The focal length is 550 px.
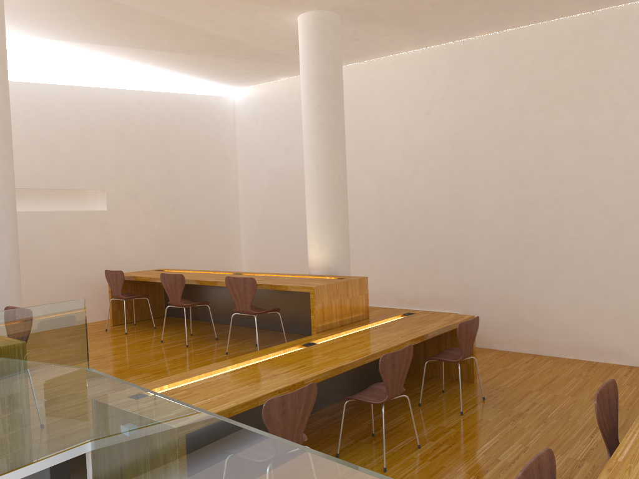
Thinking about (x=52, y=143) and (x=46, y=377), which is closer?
(x=46, y=377)

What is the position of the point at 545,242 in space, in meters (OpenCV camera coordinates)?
(2.34, 0.03, 5.75)

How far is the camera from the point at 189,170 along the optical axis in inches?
314

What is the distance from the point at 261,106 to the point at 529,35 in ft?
13.0

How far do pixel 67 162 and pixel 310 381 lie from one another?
15.9 ft

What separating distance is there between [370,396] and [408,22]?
12.8ft

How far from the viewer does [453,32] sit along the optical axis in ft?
19.6

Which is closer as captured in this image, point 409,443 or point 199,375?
point 199,375

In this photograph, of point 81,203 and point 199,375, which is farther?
point 81,203

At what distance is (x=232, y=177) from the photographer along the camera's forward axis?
8622 mm

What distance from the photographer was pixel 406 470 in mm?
3306

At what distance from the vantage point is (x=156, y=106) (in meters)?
7.58

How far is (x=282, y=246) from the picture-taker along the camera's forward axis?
816 cm

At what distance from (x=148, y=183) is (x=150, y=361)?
3397 millimetres

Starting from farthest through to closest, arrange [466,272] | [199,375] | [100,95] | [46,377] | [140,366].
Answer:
[100,95]
[466,272]
[140,366]
[199,375]
[46,377]

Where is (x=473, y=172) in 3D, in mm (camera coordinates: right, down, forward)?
(1727, -753, 6213)

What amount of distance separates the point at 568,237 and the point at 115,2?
4.94m

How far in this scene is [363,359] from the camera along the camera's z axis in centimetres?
363

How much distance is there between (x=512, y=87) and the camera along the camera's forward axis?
5.88 m

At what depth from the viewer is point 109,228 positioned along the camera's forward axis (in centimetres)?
703

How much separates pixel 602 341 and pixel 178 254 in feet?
17.7

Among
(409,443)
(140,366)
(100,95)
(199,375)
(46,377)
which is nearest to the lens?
(46,377)

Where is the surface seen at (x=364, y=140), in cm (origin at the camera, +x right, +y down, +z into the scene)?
(58, -128, 712)
